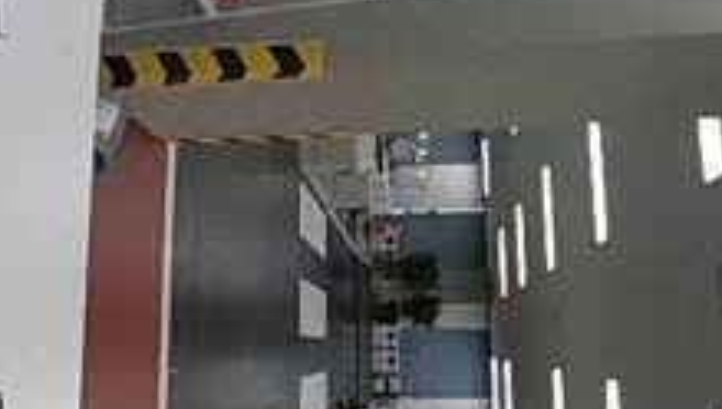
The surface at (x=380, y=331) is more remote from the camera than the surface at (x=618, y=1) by 8.59 meters.
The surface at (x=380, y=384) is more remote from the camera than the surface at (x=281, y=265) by 4.78 meters.
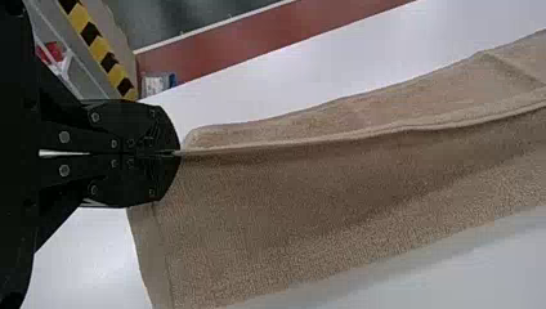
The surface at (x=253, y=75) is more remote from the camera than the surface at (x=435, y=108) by 0.12 meters.
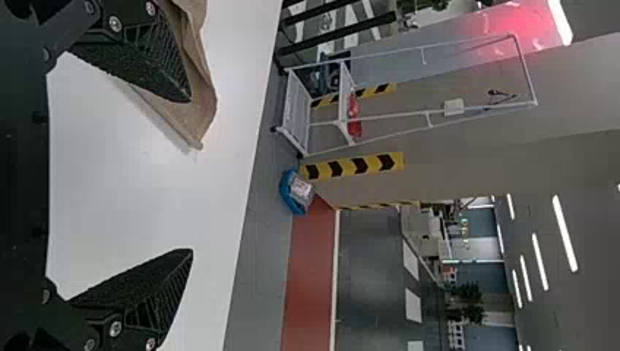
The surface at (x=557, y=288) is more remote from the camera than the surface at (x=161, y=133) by 5.51 meters.
